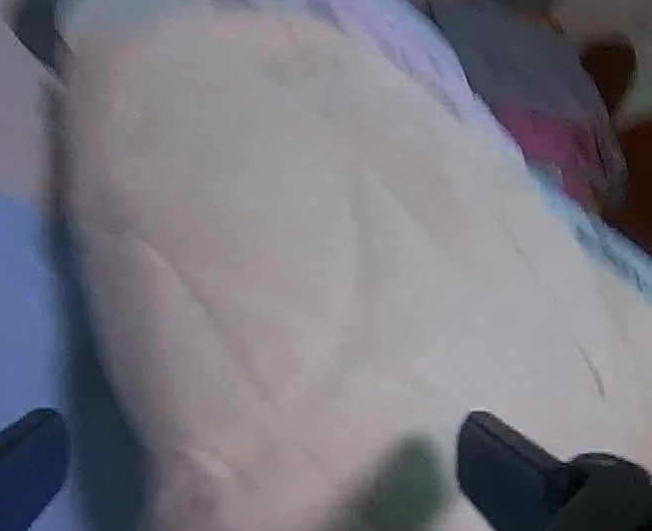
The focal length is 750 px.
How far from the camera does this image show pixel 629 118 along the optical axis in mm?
1963

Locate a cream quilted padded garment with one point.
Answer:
(344, 265)

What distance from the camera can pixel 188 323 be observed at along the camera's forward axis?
0.168 meters

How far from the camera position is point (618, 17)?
6.934ft

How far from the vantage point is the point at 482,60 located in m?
1.747

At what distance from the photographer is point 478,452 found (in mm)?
133

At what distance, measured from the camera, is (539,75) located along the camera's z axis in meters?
1.753

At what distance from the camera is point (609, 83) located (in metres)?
2.061

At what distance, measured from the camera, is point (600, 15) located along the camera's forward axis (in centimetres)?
209.9

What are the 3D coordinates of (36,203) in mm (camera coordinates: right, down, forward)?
(-87, -19, 210)
